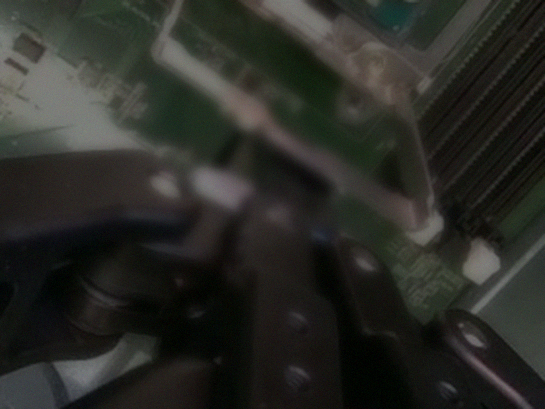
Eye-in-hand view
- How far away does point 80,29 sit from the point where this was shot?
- That's 189 millimetres.
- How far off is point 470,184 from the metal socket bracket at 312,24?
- Just about 63 millimetres.
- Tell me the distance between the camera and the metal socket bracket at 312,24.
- Roughly 188 millimetres from the viewpoint.
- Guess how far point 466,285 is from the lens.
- The depth is 232 millimetres.
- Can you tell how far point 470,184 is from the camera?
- Maybe 212 millimetres.
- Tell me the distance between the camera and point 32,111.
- Roughly 197 millimetres from the viewpoint.
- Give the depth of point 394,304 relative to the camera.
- Point 394,304 sits about 125 millimetres away.
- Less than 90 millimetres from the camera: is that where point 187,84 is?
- Nope
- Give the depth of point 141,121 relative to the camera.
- 201 millimetres, roughly.
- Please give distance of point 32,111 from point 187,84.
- Approximately 41 millimetres.
